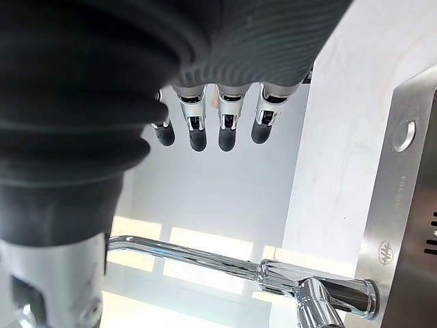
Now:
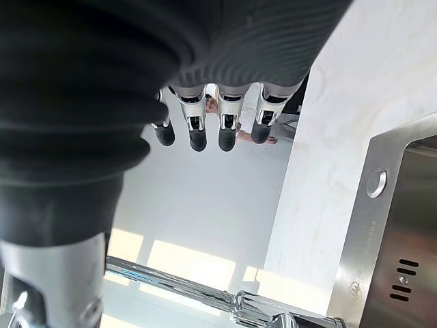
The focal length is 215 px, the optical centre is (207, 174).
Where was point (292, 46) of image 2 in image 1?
on the gripper
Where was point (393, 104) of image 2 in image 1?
[416, 49]
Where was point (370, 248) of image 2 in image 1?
[400, 204]
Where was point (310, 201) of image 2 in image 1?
[328, 169]
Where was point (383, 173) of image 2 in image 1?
[411, 123]
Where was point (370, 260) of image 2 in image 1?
[401, 217]
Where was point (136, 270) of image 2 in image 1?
[160, 248]
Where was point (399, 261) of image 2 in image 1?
[433, 214]
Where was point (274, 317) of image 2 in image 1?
[300, 282]
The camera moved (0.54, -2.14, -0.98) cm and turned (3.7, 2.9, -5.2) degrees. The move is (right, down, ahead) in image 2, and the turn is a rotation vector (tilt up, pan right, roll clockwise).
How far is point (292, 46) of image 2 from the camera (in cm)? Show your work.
Same point in image 1: it moves with the camera, so can't triangulate
Depth by eye ≈ 7.2 cm
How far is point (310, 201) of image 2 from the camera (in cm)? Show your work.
Same point in image 1: (328, 169)
Lens distortion: small
Corrected for the turn = (328, 169) rotated by (-3.7, -2.9, 5.2) degrees = (314, 193)
Shift in y = 193 − 201 = -8 px, too small to triangulate
Depth by eye ≈ 58.5 cm
